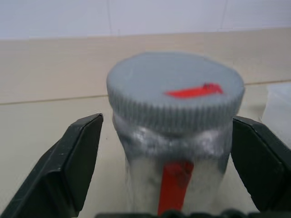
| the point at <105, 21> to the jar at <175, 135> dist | 557 millimeters |
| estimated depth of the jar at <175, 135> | 60 millimeters |
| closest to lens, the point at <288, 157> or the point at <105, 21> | the point at <288, 157> |
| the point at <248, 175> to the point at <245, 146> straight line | 12 millimeters |
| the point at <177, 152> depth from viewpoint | 60 millimeters |
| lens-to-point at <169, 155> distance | 61 millimeters |
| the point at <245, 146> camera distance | 77 millimeters |
